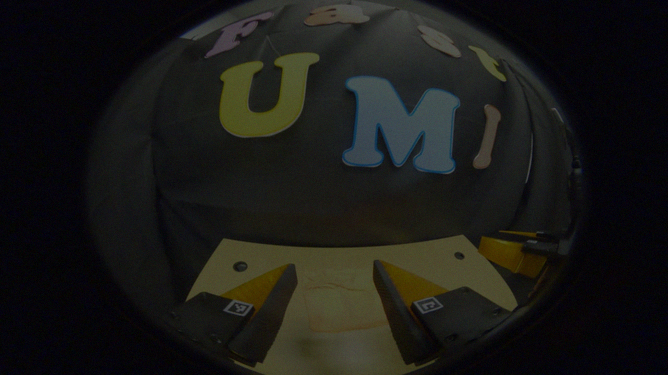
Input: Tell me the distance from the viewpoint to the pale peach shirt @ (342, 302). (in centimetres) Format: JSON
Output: {"estimate_cm": 38.9}
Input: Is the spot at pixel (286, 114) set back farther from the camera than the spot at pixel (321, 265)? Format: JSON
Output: {"estimate": false}
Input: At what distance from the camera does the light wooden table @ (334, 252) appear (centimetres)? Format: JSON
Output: {"estimate_cm": 61.3}
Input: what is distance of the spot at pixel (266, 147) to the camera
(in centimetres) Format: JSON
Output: {"estimate_cm": 45.5}
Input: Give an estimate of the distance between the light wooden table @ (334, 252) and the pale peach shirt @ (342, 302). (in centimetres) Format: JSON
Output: {"estimate_cm": 24.7}
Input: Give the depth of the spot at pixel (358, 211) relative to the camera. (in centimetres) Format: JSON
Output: {"estimate_cm": 56.2}
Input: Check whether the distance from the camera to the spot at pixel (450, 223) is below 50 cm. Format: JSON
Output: {"estimate": false}
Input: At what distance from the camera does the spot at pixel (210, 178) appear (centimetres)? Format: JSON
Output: {"estimate_cm": 47.8}
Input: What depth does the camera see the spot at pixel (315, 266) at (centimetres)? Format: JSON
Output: {"estimate_cm": 53.6}
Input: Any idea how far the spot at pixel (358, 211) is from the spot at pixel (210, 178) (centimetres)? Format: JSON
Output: {"estimate_cm": 55.3}
